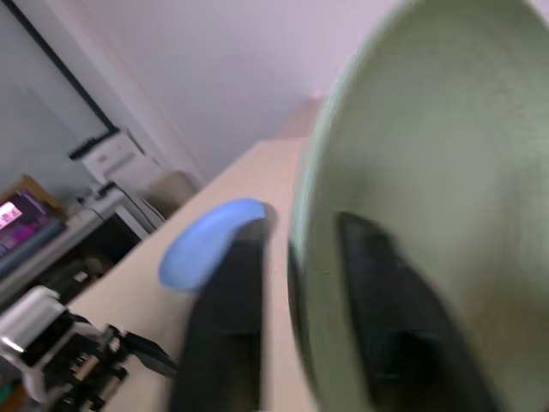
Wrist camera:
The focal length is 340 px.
The Euclidean distance from the surface at (438, 170) to the surface at (427, 66) measures 42 millimetres.
A string stretched from the surface at (377, 163) to the surface at (528, 124) would measure 87 millimetres.
The range from the camera to the surface at (486, 252) is 156 millimetres.
Of the surface at (528, 124) and the surface at (144, 350), the one sitting further away is the surface at (144, 350).
The vector from the surface at (486, 252) to the surface at (144, 350) has a length of 260 millimetres.
